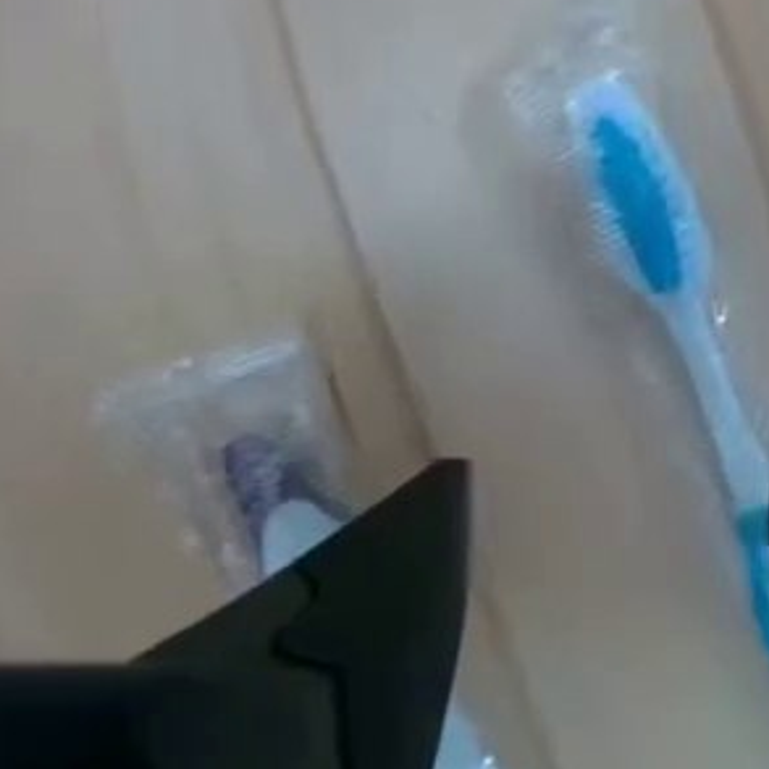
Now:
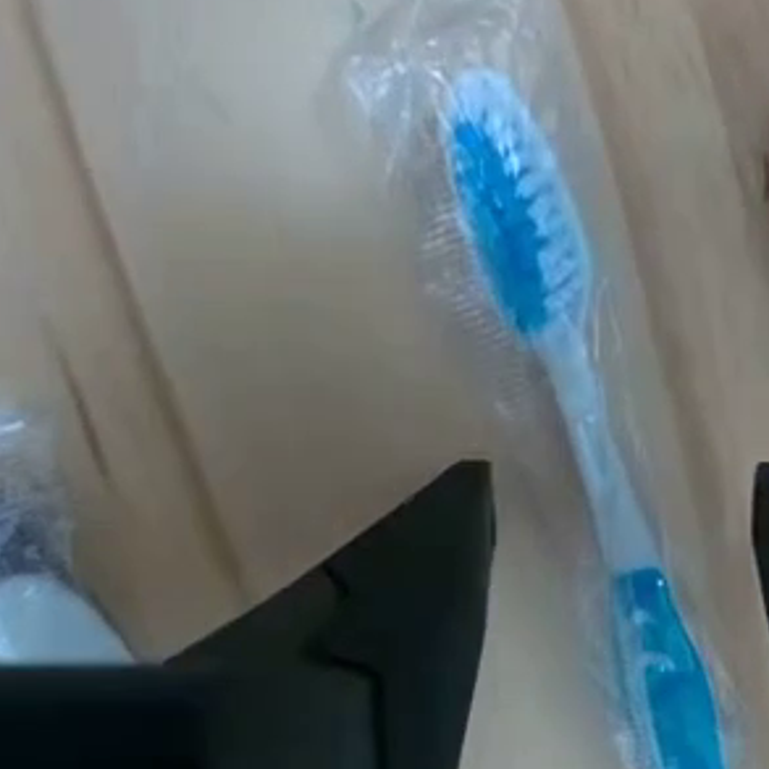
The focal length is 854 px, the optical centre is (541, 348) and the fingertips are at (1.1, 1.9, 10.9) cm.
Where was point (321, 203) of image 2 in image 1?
[492, 191]
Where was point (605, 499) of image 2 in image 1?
[729, 444]
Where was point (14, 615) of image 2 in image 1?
[289, 535]
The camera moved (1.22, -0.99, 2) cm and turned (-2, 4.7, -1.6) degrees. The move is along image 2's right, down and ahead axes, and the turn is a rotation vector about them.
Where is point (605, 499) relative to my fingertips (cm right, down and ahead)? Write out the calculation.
Match in image 1: (729, 444)
Lens distortion: small
Corrected for the turn = (729, 444) rotated by (2, -4.7, 1.6) degrees = (654, 417)
Disparity in y = 417 − 499 = -82 px
Pixels from centre = 417 − 348 = 69 px
Depth = (focal length × move down − pixels from centre × move ahead) ÷ disparity = (854 × (-0.99) − 69 × 2) ÷ (-82) = (-845.46 − 138) ÷ (-82) = -983.46 ÷ (-82) = 12.0 cm
Right of the camera = (x − centre x) × depth ÷ focal length = (605 − 541) × 12.0 ÷ 854 = 0.9 cm
Down from the camera = (y − centre y) × depth ÷ focal length = (499 − 348) × 12.0 ÷ 854 = 2.1 cm
Offset = (right, down, depth) − fingertips = (0.9, 2.1, 12.0) − (1.1, 1.9, 10.9) = (-0.2, 0.2, 1.1) cm
Between the fingers? maybe
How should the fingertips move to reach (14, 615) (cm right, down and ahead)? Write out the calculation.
Match in image 1: (289, 535)
Lens distortion: small
Corrected for the turn = (289, 535) rotated by (2, -4.7, 1.6) degrees = (208, 501)
Disparity in x = 208 − 14 = 194 px
Pixels from centre = 208 − 541 = -333 px
Depth = (focal length × move right − pixels from centre × move ahead) ÷ disparity = (854 × 1.22 − (-333) × 2) ÷ 194 = (1041.88 − (-666)) ÷ 194 = 1707.88 ÷ 194 = 8.8 cm
Right of the camera = (x − centre x) × depth ÷ focal length = (14 − 541) × 8.8 ÷ 854 = -5.4 cm
Down from the camera = (y − centre y) × depth ÷ focal length = (615 − 348) × 8.8 ÷ 854 = 2.8 cm
Offset = (right, down, depth) − fingertips = (-5.4, 2.8, 8.8) − (1.1, 1.9, 10.9) = (-6.5, 0.9, -2.1) cm
Between the fingers? no
